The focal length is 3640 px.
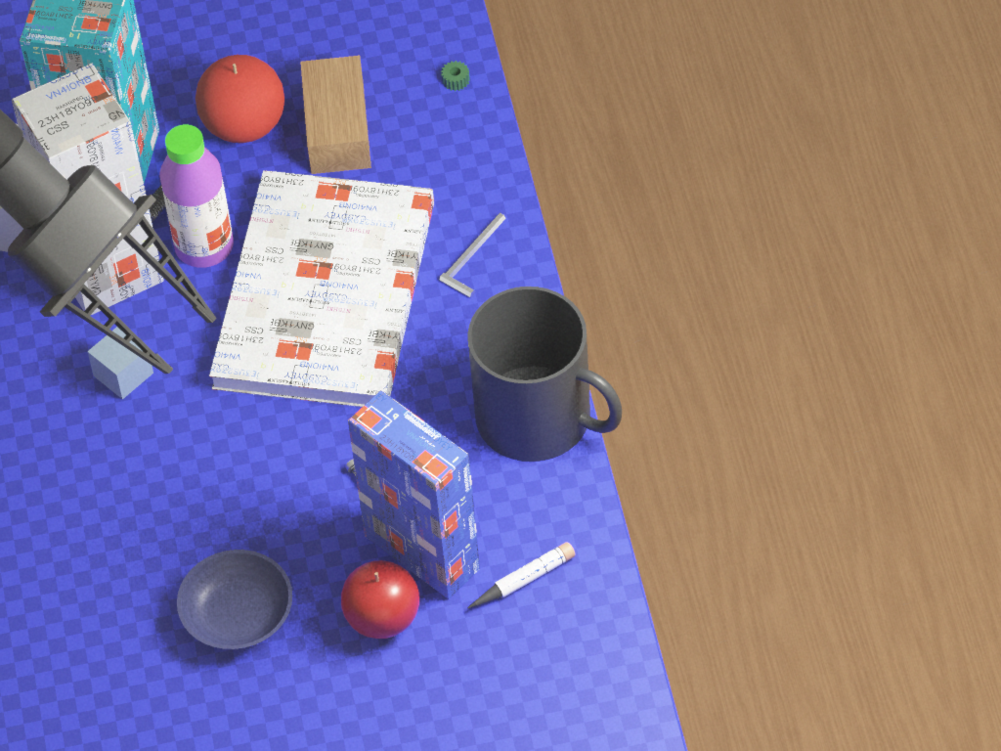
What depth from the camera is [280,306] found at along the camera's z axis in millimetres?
2943

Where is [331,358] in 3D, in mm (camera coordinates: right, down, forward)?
(-135, -14, 2912)

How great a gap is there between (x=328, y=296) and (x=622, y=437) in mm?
909

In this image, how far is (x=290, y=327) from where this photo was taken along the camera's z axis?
2.93 metres

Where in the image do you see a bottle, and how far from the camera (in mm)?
[195,199], 2919 mm

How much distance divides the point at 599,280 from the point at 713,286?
122 millimetres

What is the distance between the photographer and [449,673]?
2.76m

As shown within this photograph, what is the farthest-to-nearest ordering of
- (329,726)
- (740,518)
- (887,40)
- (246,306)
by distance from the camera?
1. (887,40)
2. (740,518)
3. (246,306)
4. (329,726)

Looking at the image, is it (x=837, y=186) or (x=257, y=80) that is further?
(x=837, y=186)

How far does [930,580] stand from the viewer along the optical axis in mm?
3689

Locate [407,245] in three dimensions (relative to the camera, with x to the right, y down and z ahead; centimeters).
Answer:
(-7.6, -10.6, 297.2)

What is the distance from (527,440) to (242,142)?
396 mm

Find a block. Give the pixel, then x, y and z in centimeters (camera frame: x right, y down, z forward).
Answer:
(335, 114), at (-13.7, -21.7, 303.0)

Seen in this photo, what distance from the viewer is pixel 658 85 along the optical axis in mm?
4072

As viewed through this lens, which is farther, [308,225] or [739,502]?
[739,502]

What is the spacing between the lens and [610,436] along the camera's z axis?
3.81 m

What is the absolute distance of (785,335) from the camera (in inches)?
152.35

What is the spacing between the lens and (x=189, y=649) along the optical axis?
278.7cm

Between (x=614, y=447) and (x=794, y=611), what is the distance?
27.1cm
